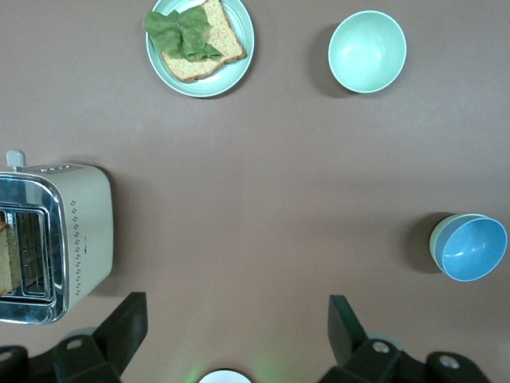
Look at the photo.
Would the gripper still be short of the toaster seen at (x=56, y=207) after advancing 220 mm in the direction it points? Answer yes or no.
yes
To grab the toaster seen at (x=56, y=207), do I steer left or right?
left
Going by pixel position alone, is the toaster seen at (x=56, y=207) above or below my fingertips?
above
